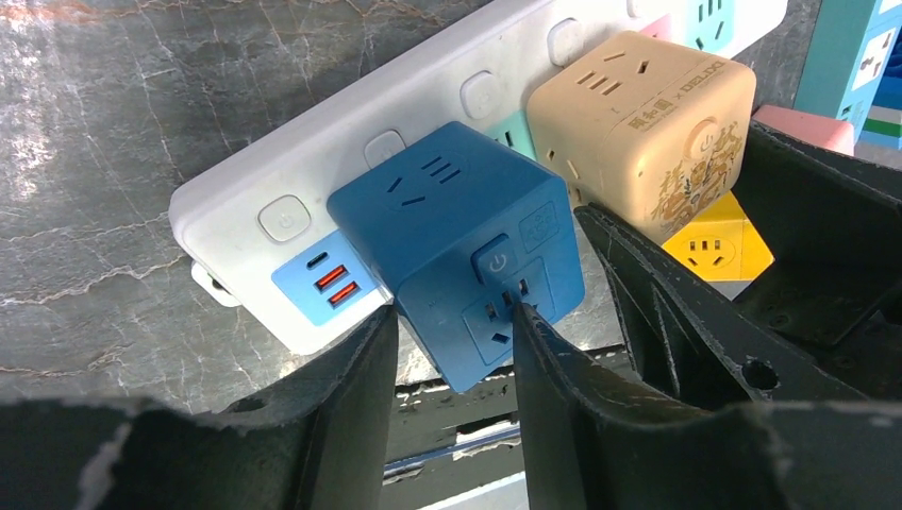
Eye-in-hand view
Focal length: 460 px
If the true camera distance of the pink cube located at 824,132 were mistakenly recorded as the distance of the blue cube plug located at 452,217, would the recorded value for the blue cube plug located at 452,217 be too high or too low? too high
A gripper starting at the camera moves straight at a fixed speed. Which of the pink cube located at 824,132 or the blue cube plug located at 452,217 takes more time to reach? the pink cube
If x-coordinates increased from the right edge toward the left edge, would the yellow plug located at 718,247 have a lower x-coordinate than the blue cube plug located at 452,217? yes
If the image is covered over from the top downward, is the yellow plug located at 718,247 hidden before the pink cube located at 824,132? no
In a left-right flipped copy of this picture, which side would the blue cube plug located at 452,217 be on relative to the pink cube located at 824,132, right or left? right
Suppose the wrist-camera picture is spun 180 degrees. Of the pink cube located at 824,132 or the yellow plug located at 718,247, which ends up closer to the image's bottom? the pink cube
